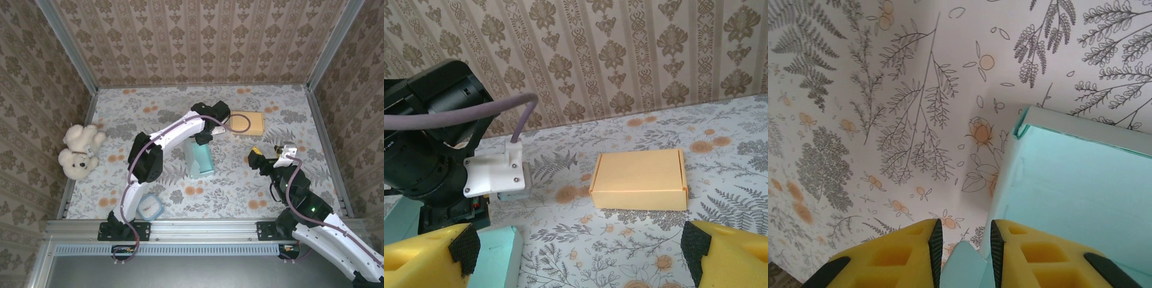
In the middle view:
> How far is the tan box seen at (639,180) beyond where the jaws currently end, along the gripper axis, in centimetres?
25.0 centimetres
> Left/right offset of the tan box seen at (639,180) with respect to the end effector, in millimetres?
Right by 101 millimetres
